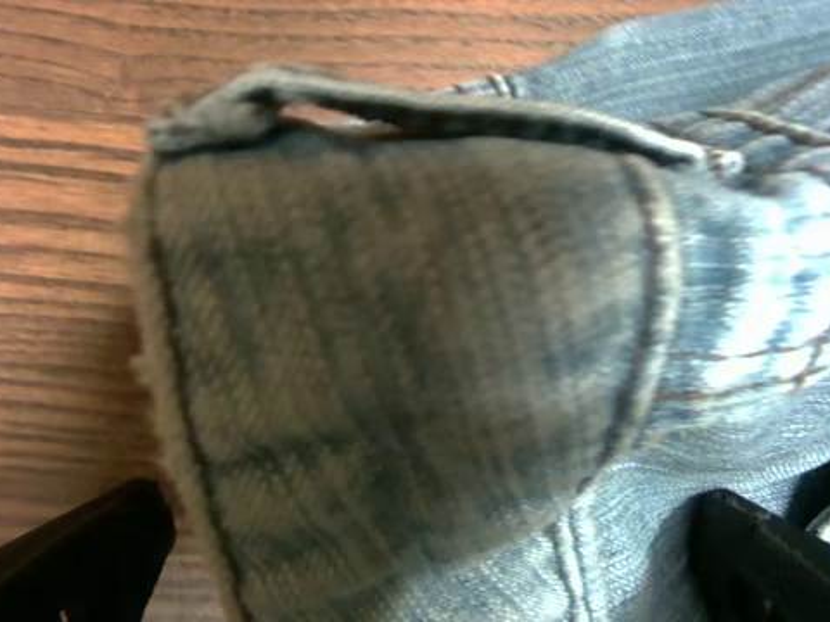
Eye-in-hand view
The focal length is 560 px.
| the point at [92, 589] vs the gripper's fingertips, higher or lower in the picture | lower |
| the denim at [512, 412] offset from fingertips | right by 0.5 inches, up by 0.8 inches, forward by 0.0 inches |
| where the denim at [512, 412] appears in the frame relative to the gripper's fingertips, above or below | above |
